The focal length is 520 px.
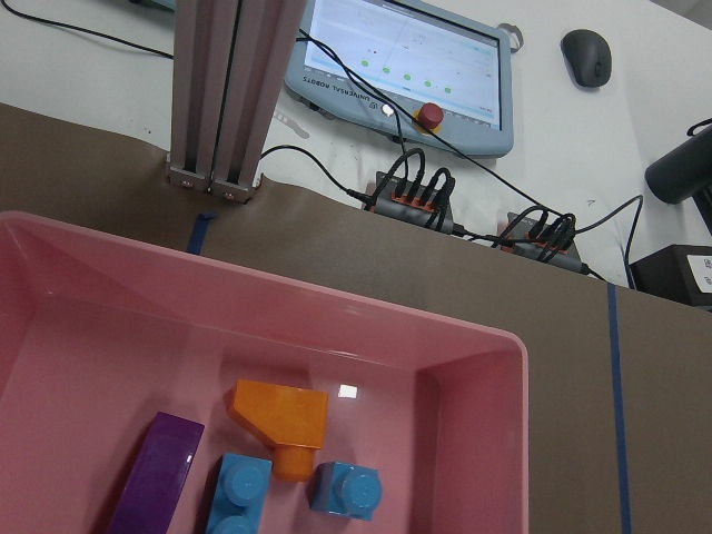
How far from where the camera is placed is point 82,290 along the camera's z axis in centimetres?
34.4

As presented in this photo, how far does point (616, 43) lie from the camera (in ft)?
2.912

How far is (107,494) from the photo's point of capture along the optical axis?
32.2 centimetres

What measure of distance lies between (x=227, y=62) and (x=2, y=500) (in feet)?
0.942

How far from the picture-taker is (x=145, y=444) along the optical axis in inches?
12.41

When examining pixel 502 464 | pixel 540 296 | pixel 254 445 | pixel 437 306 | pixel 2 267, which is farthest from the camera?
pixel 540 296

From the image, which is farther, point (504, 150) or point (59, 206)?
point (504, 150)

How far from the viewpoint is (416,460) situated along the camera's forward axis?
15.56 inches

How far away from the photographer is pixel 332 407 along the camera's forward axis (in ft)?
1.274

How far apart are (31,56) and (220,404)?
0.429 m

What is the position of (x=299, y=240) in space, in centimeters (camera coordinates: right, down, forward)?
(-4.7, -2.4, 43.1)

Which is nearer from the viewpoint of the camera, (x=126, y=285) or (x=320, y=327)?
(x=126, y=285)

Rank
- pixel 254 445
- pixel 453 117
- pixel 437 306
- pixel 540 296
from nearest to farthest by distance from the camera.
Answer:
pixel 254 445, pixel 437 306, pixel 540 296, pixel 453 117

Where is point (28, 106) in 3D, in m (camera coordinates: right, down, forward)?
(-0.324, -0.162, 0.509)

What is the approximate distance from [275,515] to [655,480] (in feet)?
1.128

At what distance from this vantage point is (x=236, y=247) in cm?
41.0

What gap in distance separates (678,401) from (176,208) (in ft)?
1.637

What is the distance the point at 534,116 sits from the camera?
0.750 metres

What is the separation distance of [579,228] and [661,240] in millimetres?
144

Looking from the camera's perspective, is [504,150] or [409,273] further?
[504,150]

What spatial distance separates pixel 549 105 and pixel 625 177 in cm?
15.6

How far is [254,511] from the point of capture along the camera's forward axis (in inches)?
12.75

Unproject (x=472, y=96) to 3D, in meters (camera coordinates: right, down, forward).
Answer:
(0.151, -0.227, 0.676)
